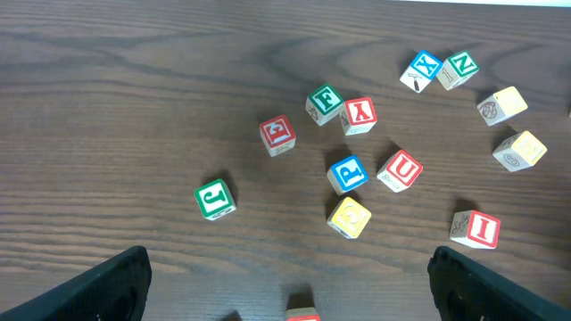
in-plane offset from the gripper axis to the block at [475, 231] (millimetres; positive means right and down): [+186, +116]
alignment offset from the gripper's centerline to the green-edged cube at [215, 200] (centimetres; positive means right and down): [-7, +9]
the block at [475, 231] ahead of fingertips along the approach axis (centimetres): 15
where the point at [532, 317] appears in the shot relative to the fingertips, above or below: below
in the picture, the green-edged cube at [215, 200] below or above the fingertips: above
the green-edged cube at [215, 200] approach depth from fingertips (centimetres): 17
